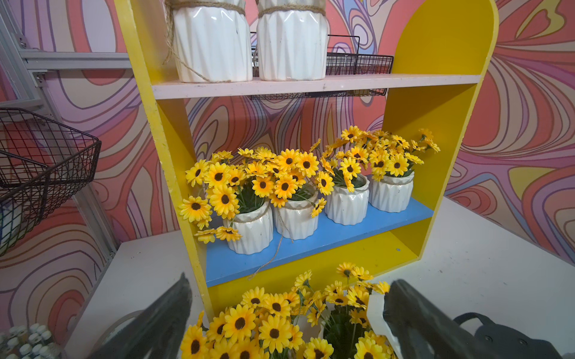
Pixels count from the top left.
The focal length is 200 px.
**Question:** From the tips of the fingers, how far forward along the approach axis is the blue board @ 228,266? Answer in a sentence.
**Answer:** It's 0.176 m.

**Question:** Determine the left-right offset of the blue board @ 228,266 from the fingertips. Tell me briefly.
**Answer:** Around 0.101 m left.

